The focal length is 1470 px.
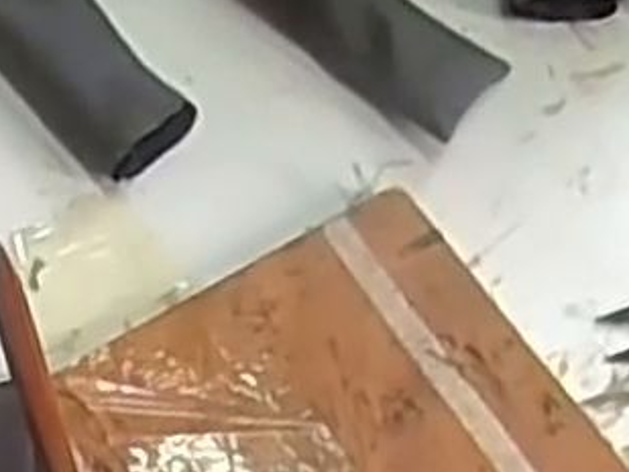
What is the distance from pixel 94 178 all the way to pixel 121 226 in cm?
1.9

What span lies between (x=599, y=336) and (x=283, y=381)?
0.099 metres

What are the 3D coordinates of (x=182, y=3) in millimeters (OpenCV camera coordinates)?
(-46, -80, 507)

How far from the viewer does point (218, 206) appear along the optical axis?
472 millimetres

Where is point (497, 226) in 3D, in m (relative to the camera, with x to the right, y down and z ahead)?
(0.057, -0.003, 0.472)

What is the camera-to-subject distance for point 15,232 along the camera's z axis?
0.458m

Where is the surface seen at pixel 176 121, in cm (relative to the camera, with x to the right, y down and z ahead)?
(-4.4, -3.7, 46.9)

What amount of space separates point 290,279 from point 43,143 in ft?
0.320

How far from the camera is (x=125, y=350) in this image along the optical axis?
1.414 feet

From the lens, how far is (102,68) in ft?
1.538

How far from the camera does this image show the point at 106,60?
18.56 inches

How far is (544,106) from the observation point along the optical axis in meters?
0.498

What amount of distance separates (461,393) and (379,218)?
0.204ft

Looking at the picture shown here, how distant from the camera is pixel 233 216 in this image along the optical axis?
47.0 cm

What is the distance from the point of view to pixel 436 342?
0.438 meters

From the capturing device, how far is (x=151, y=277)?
45.6cm
